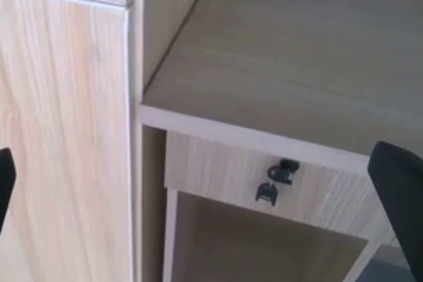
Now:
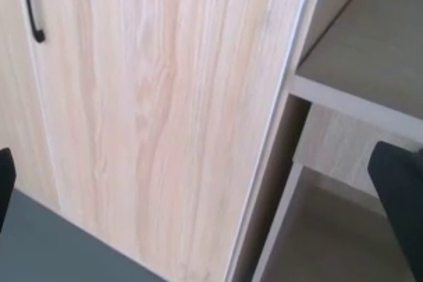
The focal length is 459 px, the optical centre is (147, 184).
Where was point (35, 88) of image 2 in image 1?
out of view
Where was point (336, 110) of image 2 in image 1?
[191, 135]
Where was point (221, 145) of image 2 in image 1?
[90, 182]
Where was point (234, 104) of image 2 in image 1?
[90, 141]
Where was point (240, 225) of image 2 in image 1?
[132, 256]
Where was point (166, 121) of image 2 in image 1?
[26, 166]
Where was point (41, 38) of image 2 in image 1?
out of view
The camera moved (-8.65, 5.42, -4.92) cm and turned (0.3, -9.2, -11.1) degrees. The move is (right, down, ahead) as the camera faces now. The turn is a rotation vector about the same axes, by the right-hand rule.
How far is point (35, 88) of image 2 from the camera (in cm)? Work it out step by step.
Match in image 1: out of view, so can't triangulate
Depth ≈ 84.1 cm
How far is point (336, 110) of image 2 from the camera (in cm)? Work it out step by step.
Match in image 1: (191, 135)
Lens distortion: small
Corrected for the turn = (191, 135) rotated by (-0.3, 9.2, 11.1) degrees = (275, 153)
Parallax in x = 275 − 336 = -61 px
Pixels from centre = 275 − 147 = 128 px
Depth = (focal length × move right − pixels from centre × move ahead) / parallax = (459 × (-8.65) − 128 × (-4.92)) / (-61) = (-3970.35 − (-629.76)) / (-61) = -3340.59 / (-61) = 54.8 cm
